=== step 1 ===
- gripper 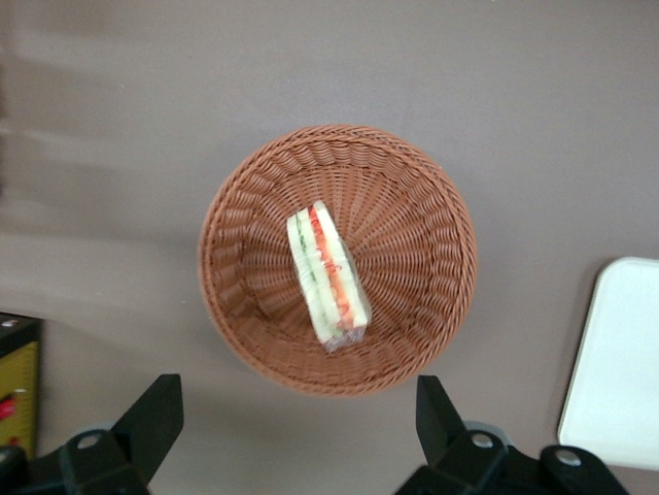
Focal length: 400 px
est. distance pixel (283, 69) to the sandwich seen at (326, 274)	235 millimeters
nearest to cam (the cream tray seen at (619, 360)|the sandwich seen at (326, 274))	the sandwich
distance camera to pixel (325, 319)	357 millimeters
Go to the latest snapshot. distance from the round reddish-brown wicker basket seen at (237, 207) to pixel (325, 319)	159 millimeters
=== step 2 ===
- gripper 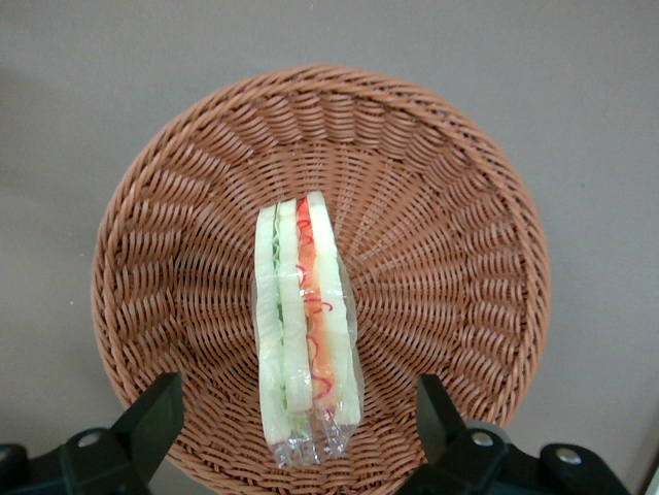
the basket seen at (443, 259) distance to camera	291 millimeters
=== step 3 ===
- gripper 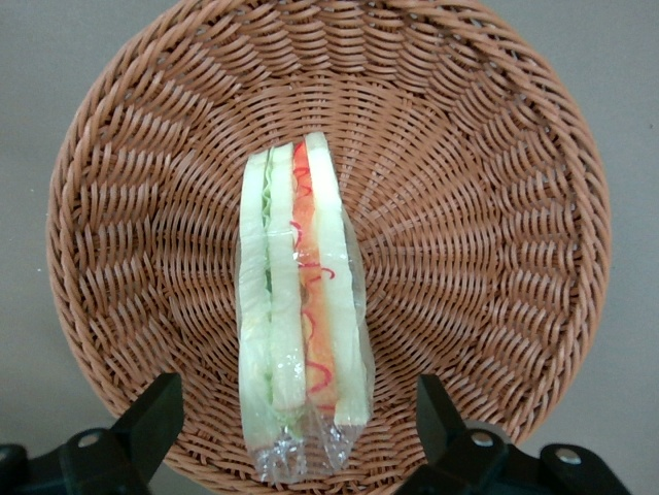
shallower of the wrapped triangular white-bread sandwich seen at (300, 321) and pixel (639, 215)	the wrapped triangular white-bread sandwich seen at (300, 321)
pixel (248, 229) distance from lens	181 millimeters
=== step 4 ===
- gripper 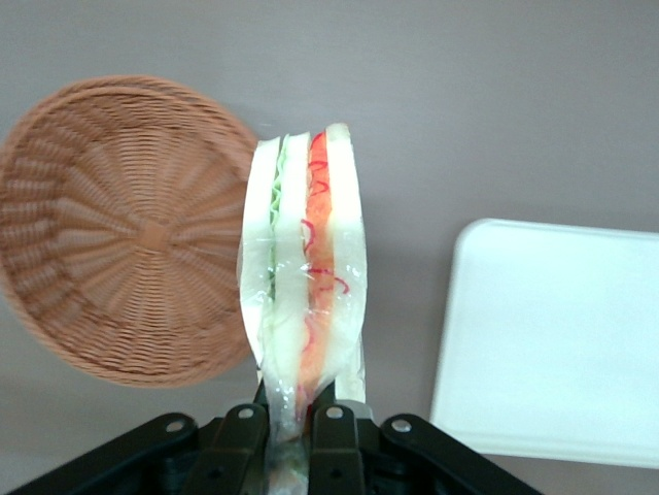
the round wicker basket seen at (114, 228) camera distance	409 millimeters
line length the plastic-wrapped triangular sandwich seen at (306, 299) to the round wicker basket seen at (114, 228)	349 millimeters
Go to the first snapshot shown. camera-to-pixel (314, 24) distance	429 millimeters
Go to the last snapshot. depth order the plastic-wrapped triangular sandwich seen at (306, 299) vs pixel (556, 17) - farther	pixel (556, 17)
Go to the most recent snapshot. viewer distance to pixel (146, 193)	401 millimeters
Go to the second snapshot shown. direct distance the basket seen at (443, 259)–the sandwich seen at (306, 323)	132 millimeters
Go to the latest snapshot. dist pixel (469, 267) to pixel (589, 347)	166 millimeters
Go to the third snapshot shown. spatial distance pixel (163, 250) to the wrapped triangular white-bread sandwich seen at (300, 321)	139 millimeters
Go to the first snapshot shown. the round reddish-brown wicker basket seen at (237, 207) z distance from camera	427 millimeters
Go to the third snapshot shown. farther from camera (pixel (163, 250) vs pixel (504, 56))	pixel (163, 250)
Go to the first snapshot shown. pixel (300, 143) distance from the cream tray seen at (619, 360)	469 millimeters
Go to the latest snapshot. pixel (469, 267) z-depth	423 millimeters
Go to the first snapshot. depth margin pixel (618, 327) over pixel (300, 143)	90 millimeters
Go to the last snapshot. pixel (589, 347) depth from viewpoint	438 millimeters
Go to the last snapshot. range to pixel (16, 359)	452 millimeters
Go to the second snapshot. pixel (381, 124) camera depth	260 millimeters
